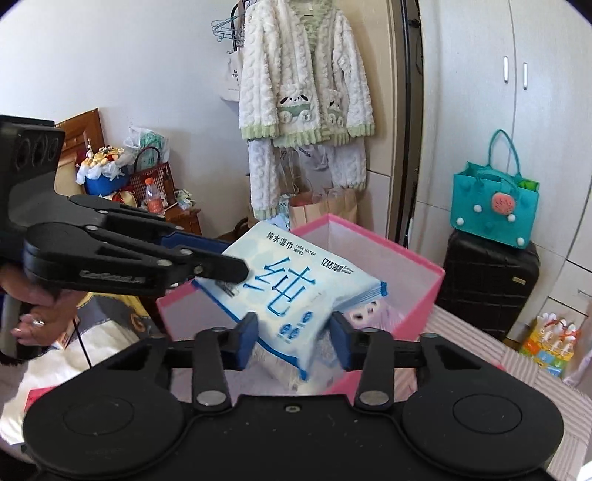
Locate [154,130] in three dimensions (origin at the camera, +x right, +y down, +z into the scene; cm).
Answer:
(-70.2, -65.0, 118.0)

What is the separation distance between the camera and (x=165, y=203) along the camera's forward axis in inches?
44.30

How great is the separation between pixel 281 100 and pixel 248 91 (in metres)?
0.123

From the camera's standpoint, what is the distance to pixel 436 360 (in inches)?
2.70

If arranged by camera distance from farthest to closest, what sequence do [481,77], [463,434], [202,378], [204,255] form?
1. [481,77]
2. [204,255]
3. [202,378]
4. [463,434]

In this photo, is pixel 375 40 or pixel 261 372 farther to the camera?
pixel 375 40

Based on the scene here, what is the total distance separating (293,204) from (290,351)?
121.5cm

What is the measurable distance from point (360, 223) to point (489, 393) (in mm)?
1493

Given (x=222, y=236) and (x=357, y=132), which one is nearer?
(x=357, y=132)

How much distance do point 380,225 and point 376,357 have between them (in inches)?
54.75

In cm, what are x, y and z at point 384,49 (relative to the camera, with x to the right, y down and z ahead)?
(39.5, -89.0, 88.7)

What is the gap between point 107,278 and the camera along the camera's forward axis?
0.386 feet

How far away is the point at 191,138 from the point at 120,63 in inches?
23.76

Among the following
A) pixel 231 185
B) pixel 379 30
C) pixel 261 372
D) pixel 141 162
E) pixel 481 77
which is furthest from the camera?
pixel 231 185

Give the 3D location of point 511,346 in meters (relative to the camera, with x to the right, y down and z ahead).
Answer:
(1.029, 0.420, 0.942)

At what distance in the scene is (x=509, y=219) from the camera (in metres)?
0.656

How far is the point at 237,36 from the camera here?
3.551 ft

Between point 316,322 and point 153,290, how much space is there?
0.091m

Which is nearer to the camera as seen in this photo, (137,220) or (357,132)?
(137,220)

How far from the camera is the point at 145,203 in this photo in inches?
42.95

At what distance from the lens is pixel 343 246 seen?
1.428ft

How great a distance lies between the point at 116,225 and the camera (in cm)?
17.5

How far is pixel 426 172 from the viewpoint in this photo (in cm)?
97.0
